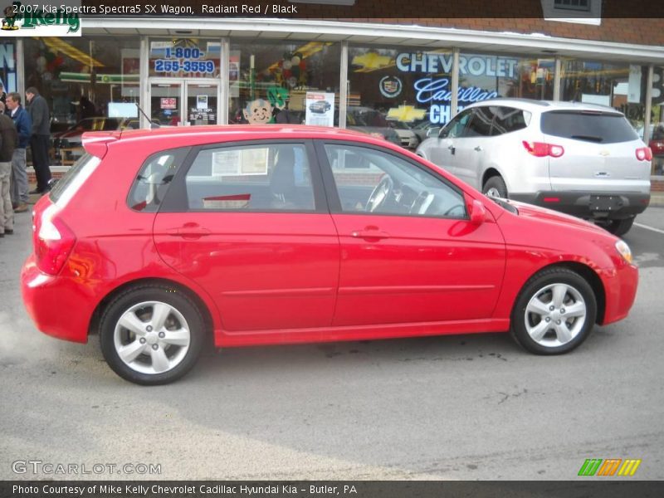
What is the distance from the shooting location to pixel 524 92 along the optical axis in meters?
17.3

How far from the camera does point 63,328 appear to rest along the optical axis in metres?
5.05

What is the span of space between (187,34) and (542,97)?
305 inches

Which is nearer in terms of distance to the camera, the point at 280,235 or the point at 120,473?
the point at 120,473

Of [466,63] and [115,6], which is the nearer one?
[115,6]

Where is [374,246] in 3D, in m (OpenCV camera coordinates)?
(0.29, -0.01, 5.31)

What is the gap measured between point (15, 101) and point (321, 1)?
19.6ft

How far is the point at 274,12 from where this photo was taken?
14.6 m

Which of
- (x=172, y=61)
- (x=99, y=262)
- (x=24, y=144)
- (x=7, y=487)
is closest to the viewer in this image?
(x=7, y=487)

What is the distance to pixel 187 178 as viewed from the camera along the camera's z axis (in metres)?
5.17

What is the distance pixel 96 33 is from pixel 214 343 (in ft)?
36.5

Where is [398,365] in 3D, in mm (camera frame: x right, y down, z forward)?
(477, 832, 5684)

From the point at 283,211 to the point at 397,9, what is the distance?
11263mm

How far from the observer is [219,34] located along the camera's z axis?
15.0 metres

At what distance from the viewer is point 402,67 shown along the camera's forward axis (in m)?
16.3

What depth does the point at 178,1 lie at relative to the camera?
1434 centimetres

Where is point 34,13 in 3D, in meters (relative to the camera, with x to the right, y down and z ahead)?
(-5.32, -4.20, 14.23)

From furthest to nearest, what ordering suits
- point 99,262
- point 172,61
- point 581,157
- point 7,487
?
point 172,61 > point 581,157 > point 99,262 > point 7,487

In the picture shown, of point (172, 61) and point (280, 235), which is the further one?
point (172, 61)

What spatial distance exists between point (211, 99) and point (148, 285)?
439 inches

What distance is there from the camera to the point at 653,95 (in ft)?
59.3

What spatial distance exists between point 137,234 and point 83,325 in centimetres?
68

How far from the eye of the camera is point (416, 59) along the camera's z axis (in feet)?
53.4
